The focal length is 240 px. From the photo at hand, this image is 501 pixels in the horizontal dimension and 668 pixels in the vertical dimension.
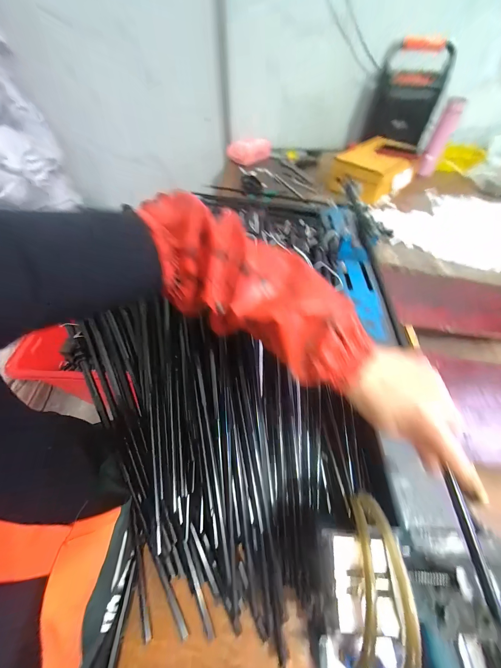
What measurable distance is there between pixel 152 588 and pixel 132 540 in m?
0.06

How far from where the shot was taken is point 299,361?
9.58 inches

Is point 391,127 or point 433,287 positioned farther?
point 391,127

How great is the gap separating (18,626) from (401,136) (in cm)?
167.7

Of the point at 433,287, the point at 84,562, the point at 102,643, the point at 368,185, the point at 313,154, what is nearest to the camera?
the point at 84,562

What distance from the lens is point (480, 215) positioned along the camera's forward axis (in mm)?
753

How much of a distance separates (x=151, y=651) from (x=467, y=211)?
1.21 metres

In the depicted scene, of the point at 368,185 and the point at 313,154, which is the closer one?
the point at 368,185

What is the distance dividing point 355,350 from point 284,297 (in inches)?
3.31

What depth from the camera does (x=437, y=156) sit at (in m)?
1.00

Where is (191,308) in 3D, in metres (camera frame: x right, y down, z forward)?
(-0.066, -0.028, 0.270)

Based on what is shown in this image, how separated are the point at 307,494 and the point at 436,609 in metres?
0.14

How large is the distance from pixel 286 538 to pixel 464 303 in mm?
568

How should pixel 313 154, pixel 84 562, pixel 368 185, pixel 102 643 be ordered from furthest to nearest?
pixel 313 154, pixel 368 185, pixel 102 643, pixel 84 562

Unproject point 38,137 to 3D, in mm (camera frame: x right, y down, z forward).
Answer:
(-981, -910, 1126)

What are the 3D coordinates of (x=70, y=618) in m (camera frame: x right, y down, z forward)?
(-0.123, 0.195, 0.166)

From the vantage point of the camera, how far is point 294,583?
0.27 meters

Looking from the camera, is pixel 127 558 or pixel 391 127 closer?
pixel 127 558

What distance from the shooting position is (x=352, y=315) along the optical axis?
0.771ft

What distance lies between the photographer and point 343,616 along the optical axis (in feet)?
0.57

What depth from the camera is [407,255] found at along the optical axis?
72.1 cm

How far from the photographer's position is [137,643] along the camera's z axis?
270 mm

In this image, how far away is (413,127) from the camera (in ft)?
3.50
